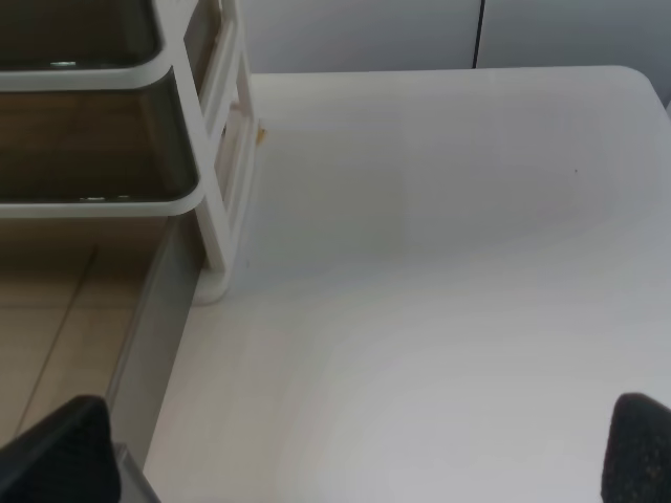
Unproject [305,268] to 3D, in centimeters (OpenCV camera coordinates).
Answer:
(-2.3, 1.2, 46.0)

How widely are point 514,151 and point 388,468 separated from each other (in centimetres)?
29.2

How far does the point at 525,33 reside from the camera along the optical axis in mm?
653

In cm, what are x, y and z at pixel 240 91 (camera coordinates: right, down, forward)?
(-7.7, -12.8, 51.0)

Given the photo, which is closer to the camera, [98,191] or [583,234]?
[98,191]

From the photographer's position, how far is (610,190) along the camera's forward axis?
19.88 inches

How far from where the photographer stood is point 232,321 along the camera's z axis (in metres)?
0.432

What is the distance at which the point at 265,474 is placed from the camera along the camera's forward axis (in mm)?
367

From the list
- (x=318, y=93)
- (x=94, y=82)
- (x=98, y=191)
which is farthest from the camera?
(x=318, y=93)

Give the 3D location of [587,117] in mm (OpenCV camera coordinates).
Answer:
(217, -117, 560)

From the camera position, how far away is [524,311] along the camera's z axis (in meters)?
0.432

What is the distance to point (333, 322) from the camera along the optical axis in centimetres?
43.1

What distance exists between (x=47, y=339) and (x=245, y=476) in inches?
6.55

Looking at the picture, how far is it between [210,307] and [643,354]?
28.4cm

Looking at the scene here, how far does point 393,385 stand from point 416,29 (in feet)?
1.322

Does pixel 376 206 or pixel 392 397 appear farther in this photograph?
pixel 376 206

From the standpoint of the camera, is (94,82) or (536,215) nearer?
(94,82)

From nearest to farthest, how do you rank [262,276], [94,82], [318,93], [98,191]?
1. [94,82]
2. [98,191]
3. [262,276]
4. [318,93]

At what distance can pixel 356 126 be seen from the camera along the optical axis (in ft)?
1.828

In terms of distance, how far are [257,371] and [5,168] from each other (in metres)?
0.191

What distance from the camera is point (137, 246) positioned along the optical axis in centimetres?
46.7

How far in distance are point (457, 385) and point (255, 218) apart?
19.9 cm

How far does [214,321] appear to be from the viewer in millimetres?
432
